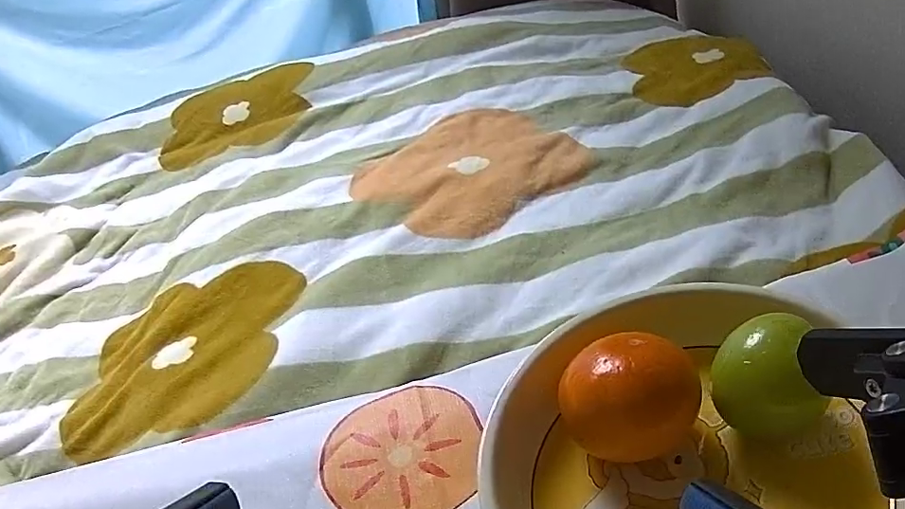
The large round glossy orange near (631,391) is approximately 59 millimeters in width.
From the lens, the green apple near (763,396) is about 279 millimeters away.
